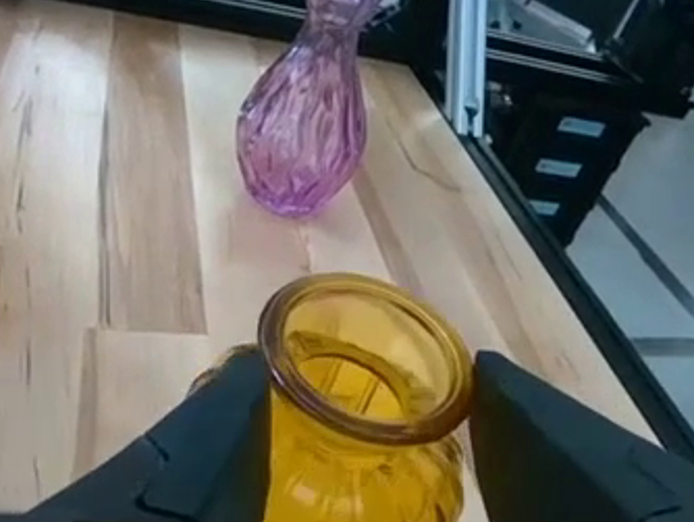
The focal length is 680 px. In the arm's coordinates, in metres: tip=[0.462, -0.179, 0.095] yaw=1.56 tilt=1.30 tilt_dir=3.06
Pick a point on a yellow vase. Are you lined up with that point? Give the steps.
Yellow vase: at (356, 433)
Where the gripper would land, going straight down: (370, 408)
Offset right in the picture: about -0.006 m
Offset up in the picture: about -0.013 m
Picture right, in the arm's axes = (cos(yaw), sin(yaw)) = (cos(1.56), sin(1.56)) = (0.011, 1.000)
Picture up, in the arm's axes = (-sin(yaw), cos(yaw)) = (-1.000, 0.011)
Move = offset right * picture right + offset up * picture up = -0.006 * (0.011, 1.000) + (-0.013) * (-1.000, 0.011) = (0.013, -0.006) m
Target = tip + move = (0.462, -0.179) + (0.013, -0.006) = (0.475, -0.185) m
Length of the move = sqrt(0.013^2 + (-0.006)^2) = 0.014 m
Lined up (within 0.02 m)? 0.014 < 0.02, so yes
